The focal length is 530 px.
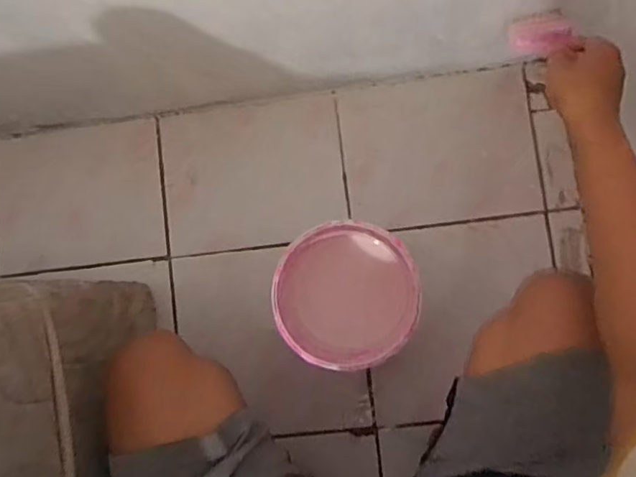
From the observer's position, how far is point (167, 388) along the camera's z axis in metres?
0.59

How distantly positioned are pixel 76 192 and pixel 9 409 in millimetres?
515

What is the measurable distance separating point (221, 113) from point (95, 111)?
195 millimetres

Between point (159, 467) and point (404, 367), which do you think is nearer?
point (159, 467)

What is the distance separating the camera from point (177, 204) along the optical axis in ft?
2.88

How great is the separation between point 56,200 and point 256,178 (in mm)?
353

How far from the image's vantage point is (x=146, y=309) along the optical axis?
32.55 inches

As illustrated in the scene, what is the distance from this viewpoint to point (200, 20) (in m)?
0.60

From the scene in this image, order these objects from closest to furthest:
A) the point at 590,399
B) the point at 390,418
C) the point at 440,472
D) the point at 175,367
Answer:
1. the point at 590,399
2. the point at 440,472
3. the point at 175,367
4. the point at 390,418

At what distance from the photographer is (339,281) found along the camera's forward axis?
2.771 ft

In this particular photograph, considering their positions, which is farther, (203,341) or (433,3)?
(203,341)

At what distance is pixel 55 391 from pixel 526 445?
0.47 m

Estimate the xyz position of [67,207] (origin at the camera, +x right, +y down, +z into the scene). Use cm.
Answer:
(-43.1, -5.4, 91.4)

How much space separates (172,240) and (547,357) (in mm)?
600

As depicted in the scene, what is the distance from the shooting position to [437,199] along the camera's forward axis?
84.5cm

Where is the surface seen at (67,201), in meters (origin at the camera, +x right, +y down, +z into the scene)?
(-0.433, -0.064, 0.914)

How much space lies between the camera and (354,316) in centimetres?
84.8

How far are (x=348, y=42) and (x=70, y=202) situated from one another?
0.55 metres

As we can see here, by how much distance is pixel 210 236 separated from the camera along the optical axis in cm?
88.4

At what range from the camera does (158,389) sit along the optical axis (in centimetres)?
59.0

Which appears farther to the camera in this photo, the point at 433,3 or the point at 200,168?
the point at 200,168

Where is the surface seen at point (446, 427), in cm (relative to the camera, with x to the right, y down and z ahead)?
(13.6, 19.9, 56.3)

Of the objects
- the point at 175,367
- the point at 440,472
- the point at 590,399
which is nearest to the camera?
the point at 590,399
